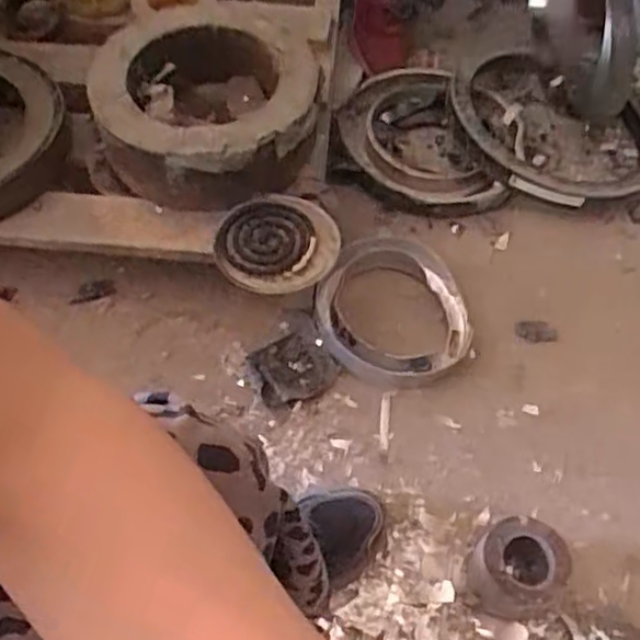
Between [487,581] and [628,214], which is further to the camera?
[628,214]

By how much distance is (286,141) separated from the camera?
80.2cm

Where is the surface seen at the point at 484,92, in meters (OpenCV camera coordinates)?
(0.254, -0.350, 1.102)

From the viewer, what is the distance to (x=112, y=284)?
3.046ft

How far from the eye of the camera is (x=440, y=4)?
3.901 ft

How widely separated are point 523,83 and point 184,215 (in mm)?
576

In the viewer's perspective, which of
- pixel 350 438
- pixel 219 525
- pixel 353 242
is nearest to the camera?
pixel 219 525

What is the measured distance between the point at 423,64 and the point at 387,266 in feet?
1.162

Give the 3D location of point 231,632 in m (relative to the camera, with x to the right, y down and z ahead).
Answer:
(-0.029, 0.104, 0.238)

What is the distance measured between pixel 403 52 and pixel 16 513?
1.041 meters

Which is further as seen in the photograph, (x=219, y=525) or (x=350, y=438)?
(x=350, y=438)

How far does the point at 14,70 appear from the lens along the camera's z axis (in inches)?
35.41

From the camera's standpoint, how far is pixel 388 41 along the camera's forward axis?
114.9 centimetres

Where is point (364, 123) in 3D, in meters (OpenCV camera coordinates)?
(0.064, -0.284, 1.030)

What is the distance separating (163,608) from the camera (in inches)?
9.46

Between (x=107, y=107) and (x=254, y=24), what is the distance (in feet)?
0.721

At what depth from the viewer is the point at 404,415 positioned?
85.9cm

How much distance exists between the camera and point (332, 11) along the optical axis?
1.020 m

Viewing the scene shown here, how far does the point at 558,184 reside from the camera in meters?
0.992

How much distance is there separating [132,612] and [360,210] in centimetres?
77.7

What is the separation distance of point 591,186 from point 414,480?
502mm

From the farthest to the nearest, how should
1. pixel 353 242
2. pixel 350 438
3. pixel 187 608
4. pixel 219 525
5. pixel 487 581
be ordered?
pixel 353 242
pixel 350 438
pixel 487 581
pixel 219 525
pixel 187 608

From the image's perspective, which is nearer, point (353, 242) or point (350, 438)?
point (350, 438)
